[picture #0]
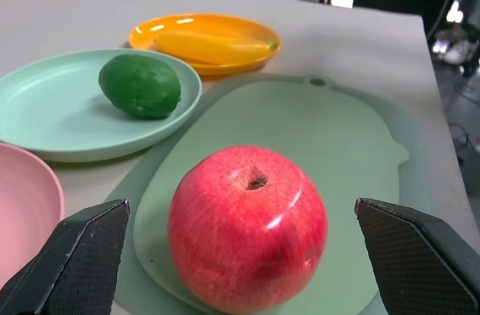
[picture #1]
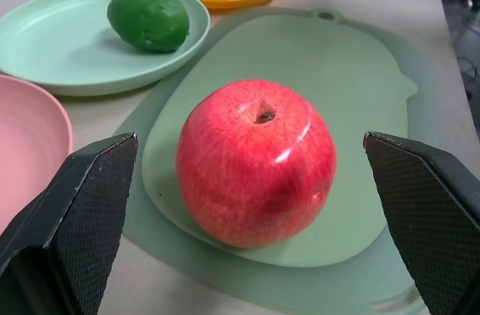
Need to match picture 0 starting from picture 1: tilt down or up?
up
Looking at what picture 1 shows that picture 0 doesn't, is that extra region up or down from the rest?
down
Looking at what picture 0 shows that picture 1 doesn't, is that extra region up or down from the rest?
up
